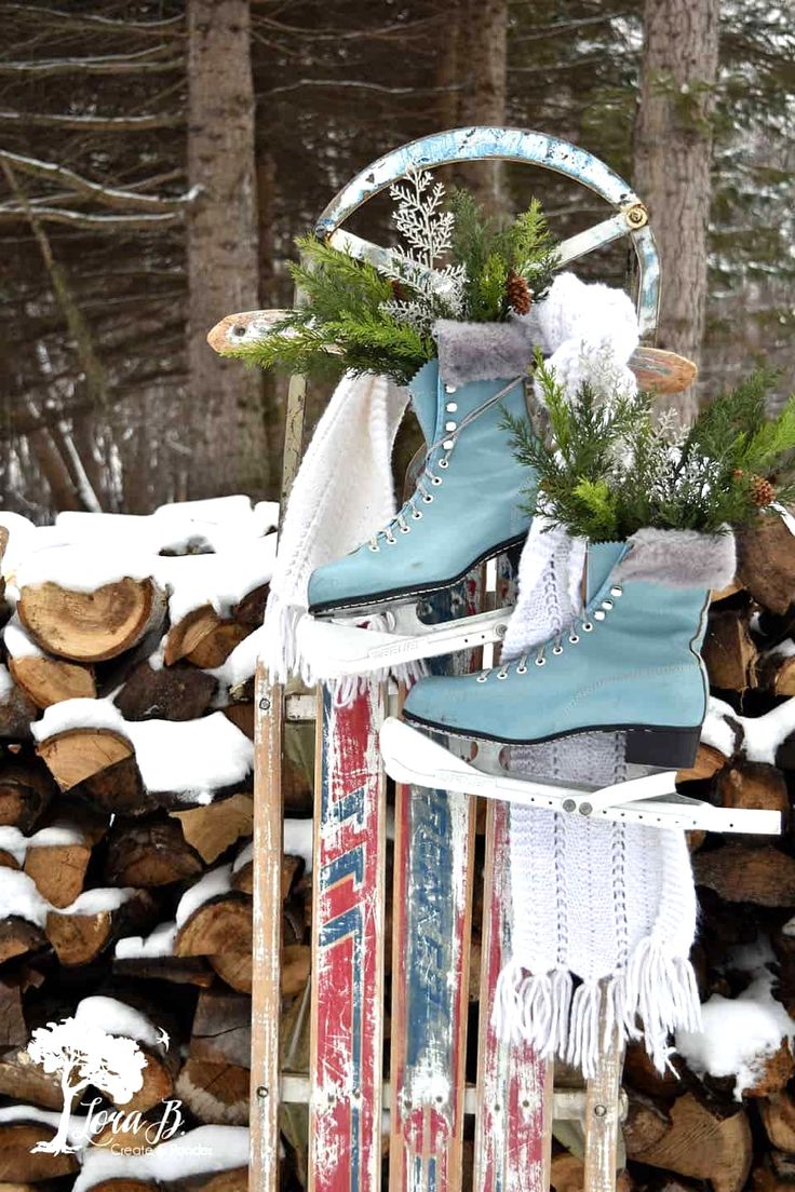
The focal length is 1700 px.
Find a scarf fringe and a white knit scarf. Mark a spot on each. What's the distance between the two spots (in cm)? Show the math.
Scarf fringe: at (598, 1006), depth ≈ 142.0 cm
White knit scarf: at (577, 862), depth ≈ 142.0 cm
Offset in the image plane ≈ 12.1 cm
Depth offset = 142.0 - 142.0 = 0.0 cm
Straight-line distance = √(offset in the image plane² + depth offset²) = √(12.1² + 0.0²) = 12.1 cm
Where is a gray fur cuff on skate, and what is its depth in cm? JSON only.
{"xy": [679, 558], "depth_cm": 129.1}
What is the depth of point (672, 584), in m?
1.30
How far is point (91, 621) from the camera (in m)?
1.71
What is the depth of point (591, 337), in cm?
133.5
